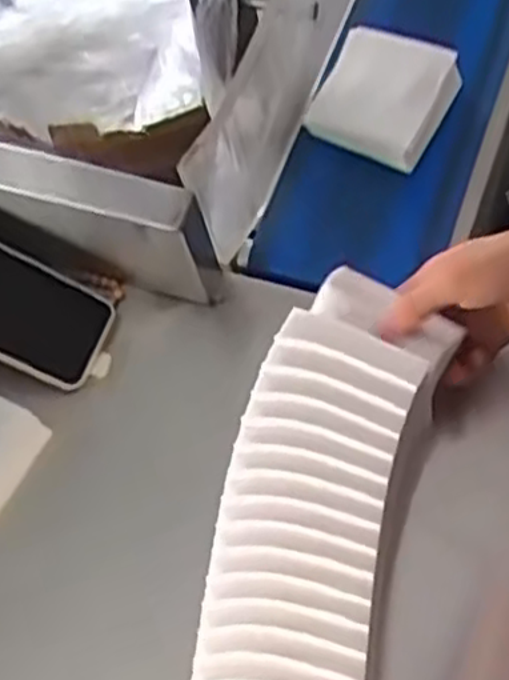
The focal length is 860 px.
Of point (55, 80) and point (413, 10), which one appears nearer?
point (413, 10)

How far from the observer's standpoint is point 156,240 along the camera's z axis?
1.956 ft

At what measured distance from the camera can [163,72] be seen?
1047mm

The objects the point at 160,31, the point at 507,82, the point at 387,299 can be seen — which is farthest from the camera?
the point at 160,31

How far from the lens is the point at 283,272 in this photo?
0.659 metres

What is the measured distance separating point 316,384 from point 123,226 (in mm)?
176

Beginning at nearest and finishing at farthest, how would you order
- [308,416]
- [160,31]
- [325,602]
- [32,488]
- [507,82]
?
[325,602] < [308,416] < [32,488] < [507,82] < [160,31]

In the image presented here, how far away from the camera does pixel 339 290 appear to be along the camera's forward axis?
56.3 centimetres

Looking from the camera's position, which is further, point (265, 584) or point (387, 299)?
point (387, 299)

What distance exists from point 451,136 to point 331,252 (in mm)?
136

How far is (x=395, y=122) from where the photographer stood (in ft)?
2.178

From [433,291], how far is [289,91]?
0.774 feet

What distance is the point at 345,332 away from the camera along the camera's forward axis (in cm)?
54.1

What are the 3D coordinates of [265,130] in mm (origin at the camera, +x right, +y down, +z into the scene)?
(10, -151, 660)

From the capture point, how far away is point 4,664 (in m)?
0.584

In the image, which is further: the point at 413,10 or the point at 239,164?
the point at 413,10

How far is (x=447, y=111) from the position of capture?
692 millimetres

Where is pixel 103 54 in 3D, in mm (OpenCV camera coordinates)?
(-175, -337, 1123)

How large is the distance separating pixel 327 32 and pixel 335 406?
34.4 cm

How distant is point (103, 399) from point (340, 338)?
19.5 centimetres

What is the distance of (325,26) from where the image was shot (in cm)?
71.3

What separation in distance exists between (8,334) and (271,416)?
0.710ft

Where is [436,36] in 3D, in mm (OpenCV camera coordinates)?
(146, -239, 710)
